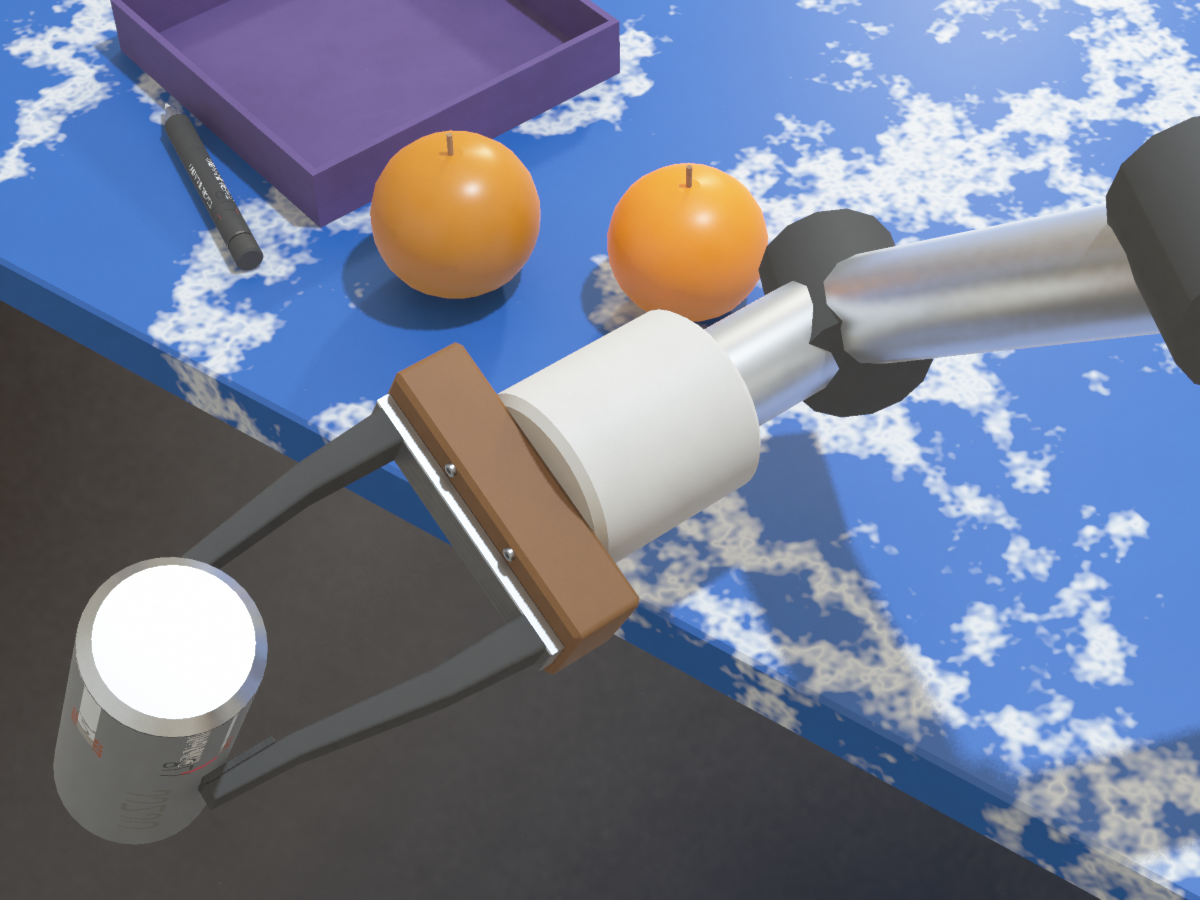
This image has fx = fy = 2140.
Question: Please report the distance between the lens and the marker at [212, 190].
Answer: 37.8 inches.

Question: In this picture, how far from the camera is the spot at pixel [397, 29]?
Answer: 41.6 inches.

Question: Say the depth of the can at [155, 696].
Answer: 23.2 inches.

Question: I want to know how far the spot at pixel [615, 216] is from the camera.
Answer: 35.2 inches.

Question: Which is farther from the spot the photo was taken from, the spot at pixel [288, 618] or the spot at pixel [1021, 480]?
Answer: The spot at pixel [288, 618].

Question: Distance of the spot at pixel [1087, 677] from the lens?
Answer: 31.0 inches.

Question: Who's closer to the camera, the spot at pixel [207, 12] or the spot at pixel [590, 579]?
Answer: The spot at pixel [590, 579].

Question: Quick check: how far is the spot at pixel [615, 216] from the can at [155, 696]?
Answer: 14.5 inches.

